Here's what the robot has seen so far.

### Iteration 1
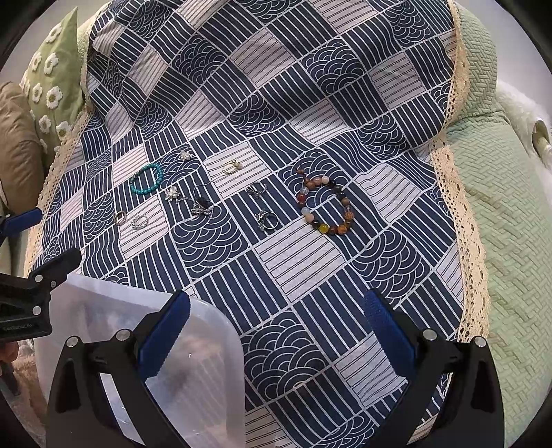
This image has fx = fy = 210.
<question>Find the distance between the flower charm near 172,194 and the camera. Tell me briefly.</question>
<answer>Close to 252 mm.</answer>
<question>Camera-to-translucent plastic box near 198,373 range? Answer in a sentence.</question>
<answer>The camera is 166 mm from the translucent plastic box near 198,373.</answer>
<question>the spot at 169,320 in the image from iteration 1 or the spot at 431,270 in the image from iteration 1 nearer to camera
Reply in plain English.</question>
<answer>Looks like the spot at 169,320 in the image from iteration 1.</answer>

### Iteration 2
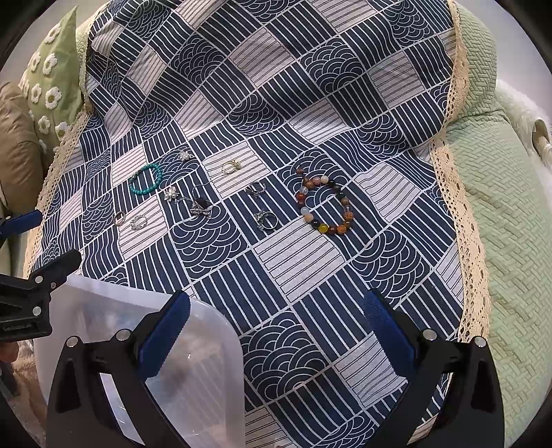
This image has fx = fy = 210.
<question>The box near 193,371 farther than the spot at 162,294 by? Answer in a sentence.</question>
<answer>The box near 193,371 is farther by 31 mm.</answer>

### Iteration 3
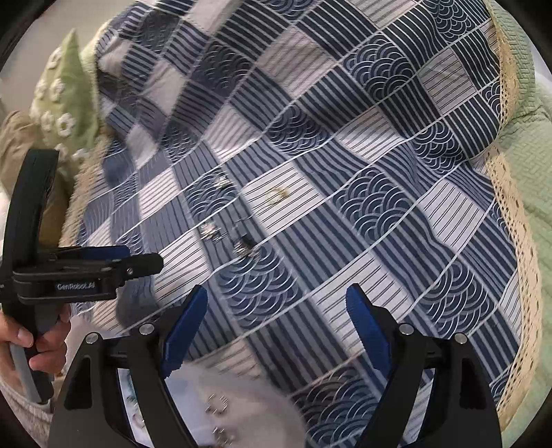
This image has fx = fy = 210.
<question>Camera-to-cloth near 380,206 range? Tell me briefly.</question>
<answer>Approximately 209 mm.</answer>
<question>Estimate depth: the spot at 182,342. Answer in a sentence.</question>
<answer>It's about 78 mm away.</answer>
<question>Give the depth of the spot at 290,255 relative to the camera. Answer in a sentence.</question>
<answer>It's roughly 211 mm from the lens.</answer>
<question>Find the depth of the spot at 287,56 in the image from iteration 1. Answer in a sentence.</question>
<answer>The depth is 228 mm.</answer>
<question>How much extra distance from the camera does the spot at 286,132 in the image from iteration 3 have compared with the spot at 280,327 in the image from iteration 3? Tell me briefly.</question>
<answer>97 mm behind.</answer>
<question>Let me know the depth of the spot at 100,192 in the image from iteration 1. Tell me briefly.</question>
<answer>Roughly 268 mm from the viewpoint.</answer>
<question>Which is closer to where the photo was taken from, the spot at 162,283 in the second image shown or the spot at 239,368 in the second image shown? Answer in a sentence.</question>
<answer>That's the spot at 239,368 in the second image shown.</answer>
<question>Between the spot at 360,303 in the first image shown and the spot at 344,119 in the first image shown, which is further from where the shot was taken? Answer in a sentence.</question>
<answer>The spot at 344,119 in the first image shown, it's more distant.</answer>
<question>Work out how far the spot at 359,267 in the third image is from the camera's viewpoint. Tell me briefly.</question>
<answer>189 mm or so.</answer>
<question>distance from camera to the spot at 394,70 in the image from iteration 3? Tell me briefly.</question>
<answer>Approximately 164 mm.</answer>
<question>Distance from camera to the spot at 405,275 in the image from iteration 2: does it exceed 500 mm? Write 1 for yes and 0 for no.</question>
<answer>0</answer>
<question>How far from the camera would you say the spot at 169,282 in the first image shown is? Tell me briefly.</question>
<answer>About 208 mm from the camera.</answer>
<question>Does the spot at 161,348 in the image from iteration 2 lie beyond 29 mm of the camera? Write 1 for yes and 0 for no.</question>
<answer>1</answer>
